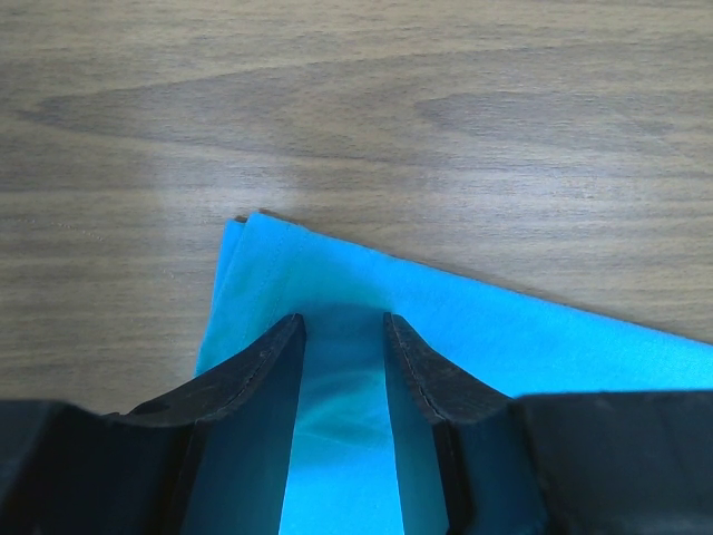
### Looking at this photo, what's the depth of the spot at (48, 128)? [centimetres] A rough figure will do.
13 centimetres.

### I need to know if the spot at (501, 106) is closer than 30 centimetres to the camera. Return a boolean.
True

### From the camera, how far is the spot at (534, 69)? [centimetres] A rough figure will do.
14 centimetres.

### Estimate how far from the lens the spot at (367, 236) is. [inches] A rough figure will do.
6 inches.

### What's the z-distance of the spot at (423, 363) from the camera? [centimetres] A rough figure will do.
10 centimetres.

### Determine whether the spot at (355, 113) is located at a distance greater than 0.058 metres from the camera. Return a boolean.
True

